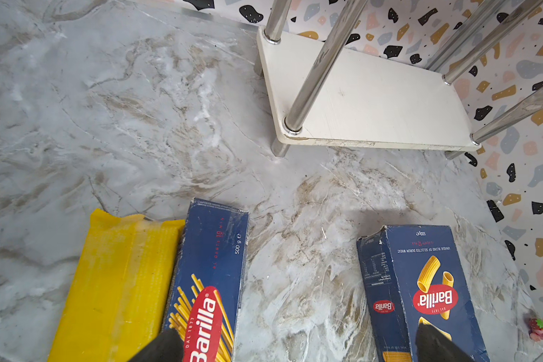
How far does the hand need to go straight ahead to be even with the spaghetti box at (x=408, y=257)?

0.201 metres

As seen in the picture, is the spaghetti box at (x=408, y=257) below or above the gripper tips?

above

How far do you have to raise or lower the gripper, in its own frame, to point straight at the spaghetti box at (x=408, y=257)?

down 0.121 metres

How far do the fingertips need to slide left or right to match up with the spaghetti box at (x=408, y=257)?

right 0.151 metres

